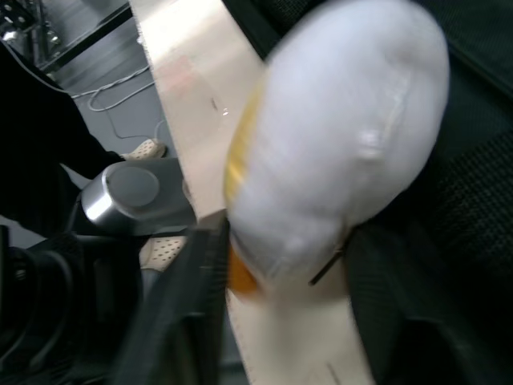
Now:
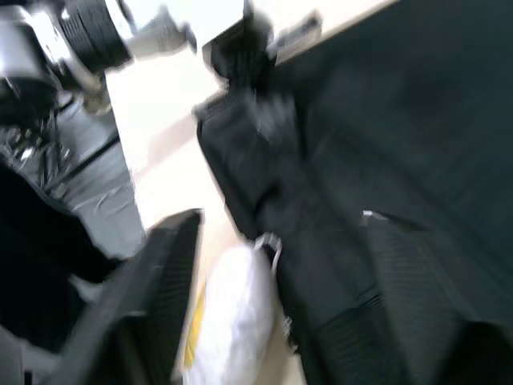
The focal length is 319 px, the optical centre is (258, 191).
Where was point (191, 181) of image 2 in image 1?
out of view
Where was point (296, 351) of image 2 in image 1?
moved
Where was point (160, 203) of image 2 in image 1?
[171, 23]
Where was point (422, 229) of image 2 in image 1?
on the gripper
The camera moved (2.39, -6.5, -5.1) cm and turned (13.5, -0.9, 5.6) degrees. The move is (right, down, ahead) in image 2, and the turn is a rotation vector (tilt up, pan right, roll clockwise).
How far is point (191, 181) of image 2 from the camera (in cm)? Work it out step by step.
Match in image 1: out of view, so can't triangulate
Estimated depth ~ 28.2 cm
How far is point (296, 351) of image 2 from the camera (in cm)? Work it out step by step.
Match in image 1: it moved, so can't triangulate
Estimated depth ~ 17.5 cm
